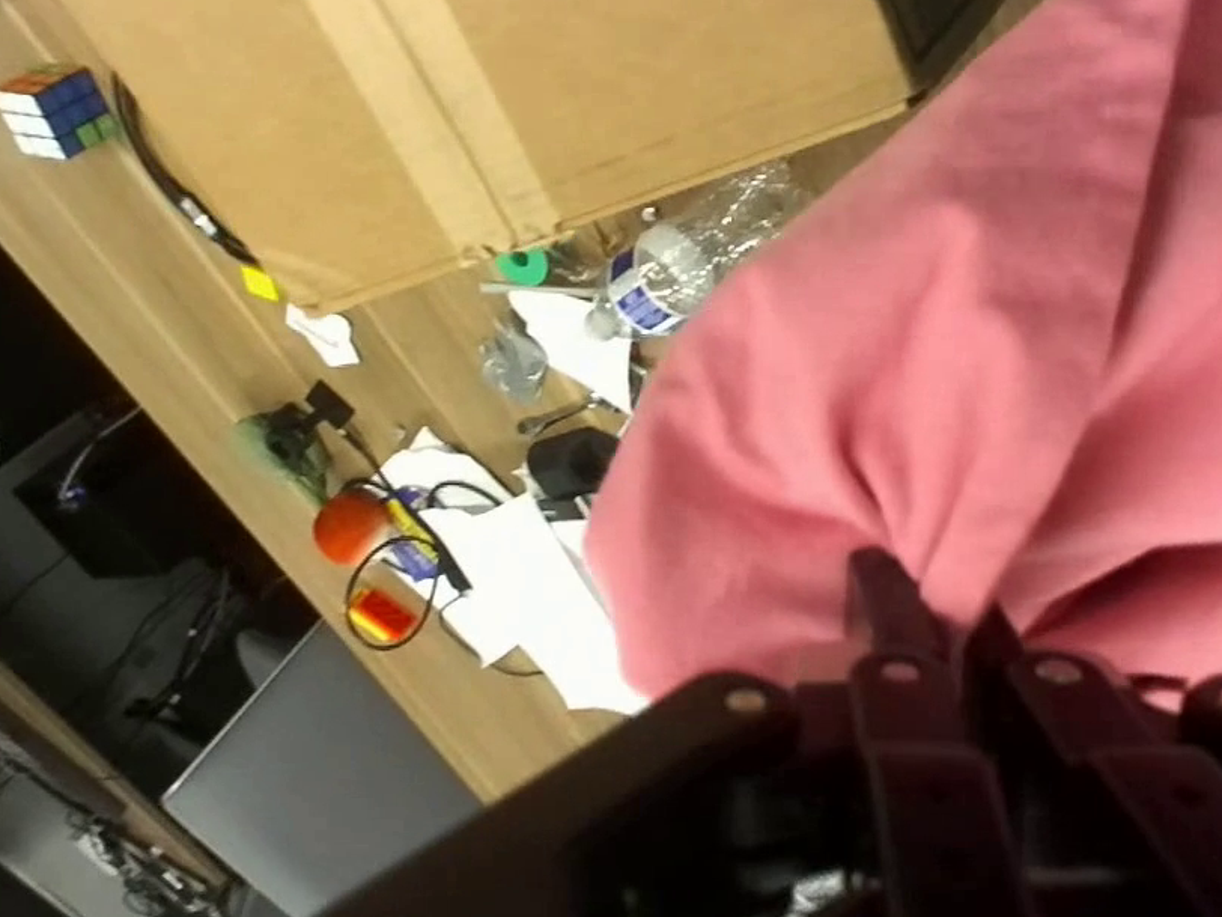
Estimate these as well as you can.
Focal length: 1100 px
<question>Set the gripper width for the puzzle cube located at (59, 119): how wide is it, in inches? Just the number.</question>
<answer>3.2</answer>
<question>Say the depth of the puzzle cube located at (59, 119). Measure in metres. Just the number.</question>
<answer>0.937</answer>
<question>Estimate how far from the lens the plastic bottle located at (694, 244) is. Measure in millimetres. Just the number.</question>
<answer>717</answer>
